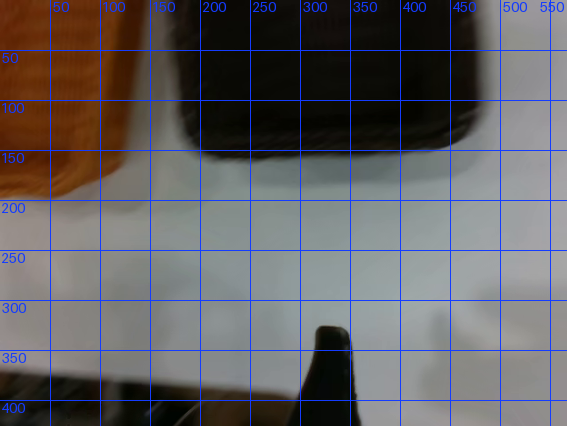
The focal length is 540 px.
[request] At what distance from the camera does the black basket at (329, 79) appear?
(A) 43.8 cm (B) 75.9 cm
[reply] (A)
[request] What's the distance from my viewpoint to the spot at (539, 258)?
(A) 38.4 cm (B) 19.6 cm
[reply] (A)
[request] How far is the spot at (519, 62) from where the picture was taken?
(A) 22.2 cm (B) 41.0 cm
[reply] (B)
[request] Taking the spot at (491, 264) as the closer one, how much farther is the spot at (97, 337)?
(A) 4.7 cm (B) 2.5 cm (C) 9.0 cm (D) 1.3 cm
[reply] (C)
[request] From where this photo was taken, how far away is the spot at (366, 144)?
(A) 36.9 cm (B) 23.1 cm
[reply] (A)
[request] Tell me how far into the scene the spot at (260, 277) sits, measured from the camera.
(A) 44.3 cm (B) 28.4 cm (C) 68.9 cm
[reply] (A)
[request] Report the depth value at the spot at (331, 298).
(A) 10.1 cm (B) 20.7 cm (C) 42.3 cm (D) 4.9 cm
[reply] (C)
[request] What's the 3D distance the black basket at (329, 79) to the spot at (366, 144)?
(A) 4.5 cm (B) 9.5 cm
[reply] (B)
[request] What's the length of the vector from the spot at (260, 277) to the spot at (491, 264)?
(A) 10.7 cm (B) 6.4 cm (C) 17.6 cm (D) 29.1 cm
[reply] (C)
